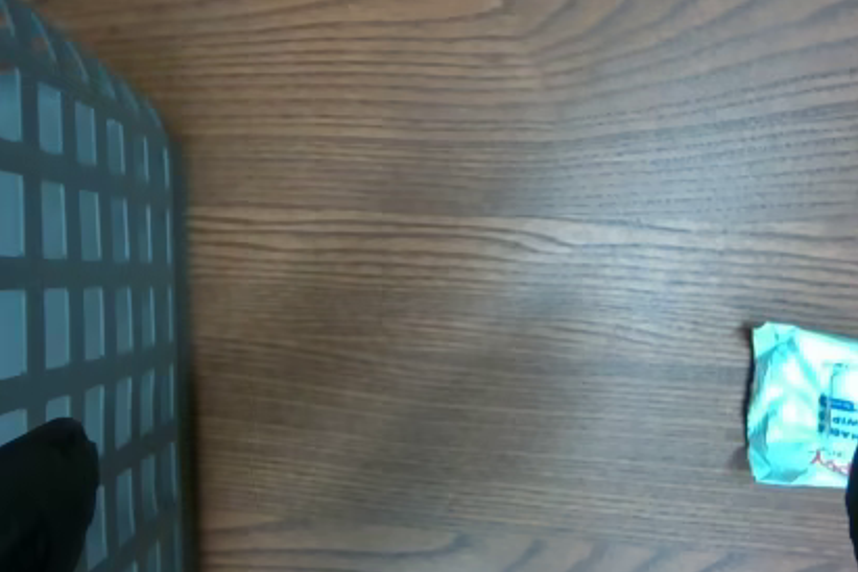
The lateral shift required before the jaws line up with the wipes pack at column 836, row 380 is 18 cm right.
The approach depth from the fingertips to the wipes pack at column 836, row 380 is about 18 cm.
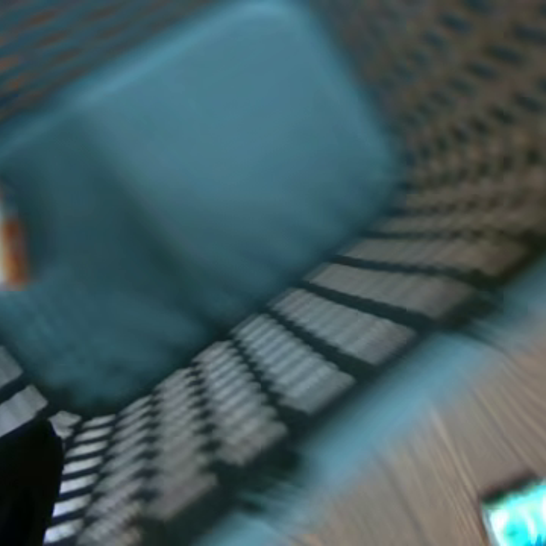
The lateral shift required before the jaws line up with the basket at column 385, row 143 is 7 cm right.
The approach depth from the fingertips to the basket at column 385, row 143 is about 38 cm.
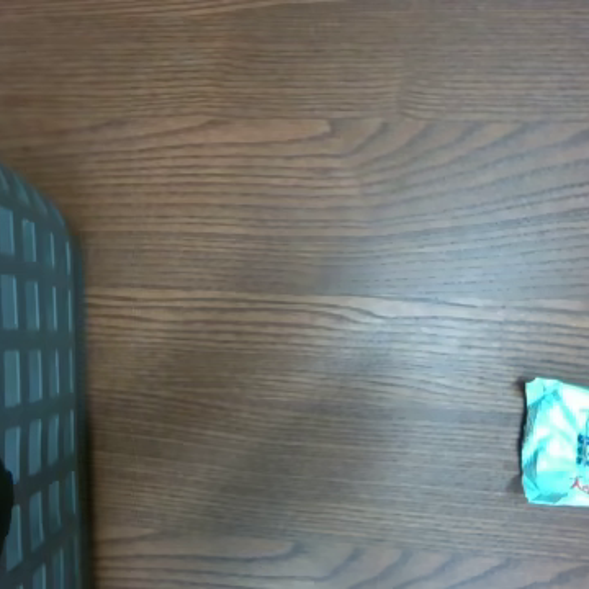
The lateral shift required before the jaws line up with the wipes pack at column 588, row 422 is 18 cm right.
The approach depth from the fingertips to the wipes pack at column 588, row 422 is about 18 cm.
